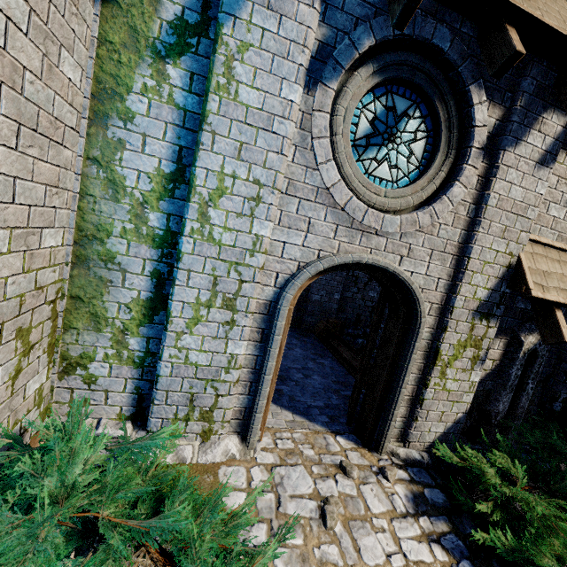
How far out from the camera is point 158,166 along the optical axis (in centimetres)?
311

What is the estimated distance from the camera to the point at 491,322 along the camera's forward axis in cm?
438

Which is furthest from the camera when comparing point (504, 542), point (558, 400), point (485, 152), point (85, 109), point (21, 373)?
point (558, 400)

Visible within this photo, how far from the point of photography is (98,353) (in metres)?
3.35

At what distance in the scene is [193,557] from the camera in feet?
6.05

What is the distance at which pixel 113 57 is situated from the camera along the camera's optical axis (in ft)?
9.29

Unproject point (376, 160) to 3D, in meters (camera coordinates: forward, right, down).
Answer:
(3.82, 1.25, -1.66)

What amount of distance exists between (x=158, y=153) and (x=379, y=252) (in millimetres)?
2934

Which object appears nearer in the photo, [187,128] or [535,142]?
[187,128]

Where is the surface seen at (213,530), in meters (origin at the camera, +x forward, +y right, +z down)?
(2.04, -0.51, 1.77)

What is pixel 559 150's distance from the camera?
13.3 ft

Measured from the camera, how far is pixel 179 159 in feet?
10.3

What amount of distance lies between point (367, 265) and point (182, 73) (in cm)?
310

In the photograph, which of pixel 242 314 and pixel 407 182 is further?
pixel 407 182

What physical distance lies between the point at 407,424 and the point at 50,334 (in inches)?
198

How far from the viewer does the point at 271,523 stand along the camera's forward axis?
9.91 feet

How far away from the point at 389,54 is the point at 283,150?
5.98 ft

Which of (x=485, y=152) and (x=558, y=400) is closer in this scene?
(x=485, y=152)

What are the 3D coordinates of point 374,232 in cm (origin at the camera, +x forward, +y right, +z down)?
(375, 120, -67)

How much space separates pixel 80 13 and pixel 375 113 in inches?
127

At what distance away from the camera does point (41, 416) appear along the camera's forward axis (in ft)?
10.4

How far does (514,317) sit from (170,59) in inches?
240

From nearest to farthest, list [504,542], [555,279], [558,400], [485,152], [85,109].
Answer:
[85,109] → [504,542] → [485,152] → [555,279] → [558,400]
